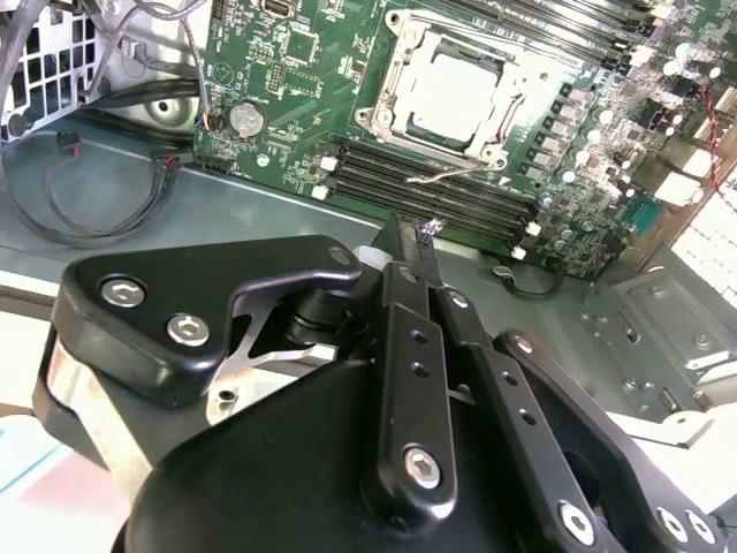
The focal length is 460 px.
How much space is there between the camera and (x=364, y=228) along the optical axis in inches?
12.05

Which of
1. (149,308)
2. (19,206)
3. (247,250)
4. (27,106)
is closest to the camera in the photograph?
(149,308)

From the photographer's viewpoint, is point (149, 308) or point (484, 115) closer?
point (149, 308)

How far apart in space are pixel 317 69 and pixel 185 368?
237 millimetres

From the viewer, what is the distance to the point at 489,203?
0.311 meters

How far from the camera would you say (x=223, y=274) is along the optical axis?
0.285 ft

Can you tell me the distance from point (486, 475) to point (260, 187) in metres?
0.259

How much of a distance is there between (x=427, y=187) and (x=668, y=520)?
0.247 meters

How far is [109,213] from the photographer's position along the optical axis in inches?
8.96

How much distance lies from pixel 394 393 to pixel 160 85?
278 millimetres

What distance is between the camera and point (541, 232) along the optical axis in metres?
0.321

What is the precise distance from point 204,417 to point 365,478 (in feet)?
0.087

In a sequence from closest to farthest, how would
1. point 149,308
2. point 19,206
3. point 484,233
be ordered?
1. point 149,308
2. point 19,206
3. point 484,233

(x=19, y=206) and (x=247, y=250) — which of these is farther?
(x=19, y=206)

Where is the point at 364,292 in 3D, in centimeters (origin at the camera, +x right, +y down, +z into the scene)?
(-0.1, 0.4, 11.3)

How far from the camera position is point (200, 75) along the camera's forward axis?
0.866 feet

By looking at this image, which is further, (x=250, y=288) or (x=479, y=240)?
(x=479, y=240)

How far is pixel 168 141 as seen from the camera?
29.9 centimetres

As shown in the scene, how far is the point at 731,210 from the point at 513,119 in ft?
0.440

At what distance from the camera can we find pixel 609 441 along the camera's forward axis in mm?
91

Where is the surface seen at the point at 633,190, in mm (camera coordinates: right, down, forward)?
(177, -55, 300)

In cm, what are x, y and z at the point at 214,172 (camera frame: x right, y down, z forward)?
(-9.9, -6.6, 29.5)

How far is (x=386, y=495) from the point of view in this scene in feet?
0.198
